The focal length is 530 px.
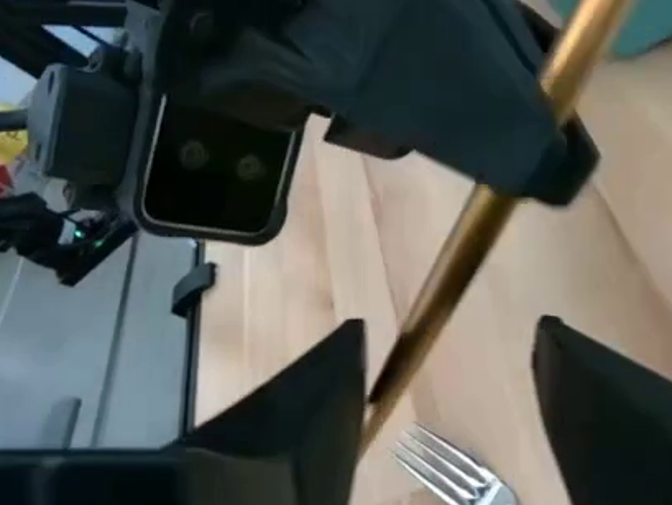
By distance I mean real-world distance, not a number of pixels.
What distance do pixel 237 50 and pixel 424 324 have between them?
0.208 feet

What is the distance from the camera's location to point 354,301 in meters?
0.355

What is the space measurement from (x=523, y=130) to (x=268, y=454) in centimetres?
5.5

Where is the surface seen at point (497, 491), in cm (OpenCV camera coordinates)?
(7.2, 10.7, 23.1)

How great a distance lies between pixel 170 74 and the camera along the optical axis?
10.7 centimetres

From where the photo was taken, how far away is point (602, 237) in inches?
9.82

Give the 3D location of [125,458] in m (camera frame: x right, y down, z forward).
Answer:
(-0.014, 0.014, 0.037)

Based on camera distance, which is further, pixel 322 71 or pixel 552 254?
pixel 552 254

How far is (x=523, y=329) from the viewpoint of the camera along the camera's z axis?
259 millimetres

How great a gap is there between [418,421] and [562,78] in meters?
0.233

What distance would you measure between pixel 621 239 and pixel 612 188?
31mm

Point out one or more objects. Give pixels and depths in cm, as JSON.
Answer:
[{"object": "slim gold utensil", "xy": [470, 240], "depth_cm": 8.5}]

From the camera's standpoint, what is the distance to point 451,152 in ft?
0.268

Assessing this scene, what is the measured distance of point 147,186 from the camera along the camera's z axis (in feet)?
0.479

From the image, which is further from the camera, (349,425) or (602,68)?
(602,68)

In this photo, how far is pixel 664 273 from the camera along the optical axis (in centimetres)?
22.1

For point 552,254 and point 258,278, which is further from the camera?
point 258,278

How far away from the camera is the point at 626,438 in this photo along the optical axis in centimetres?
6.7
